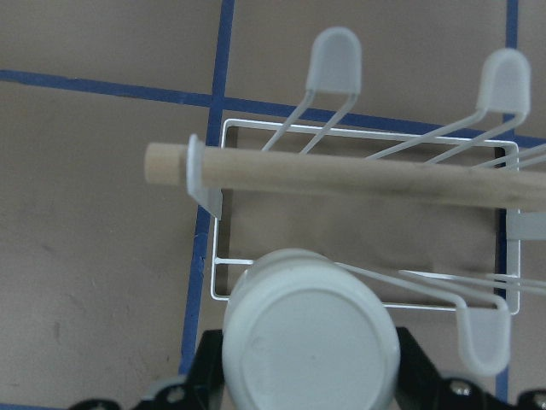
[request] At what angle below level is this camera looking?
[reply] 83°
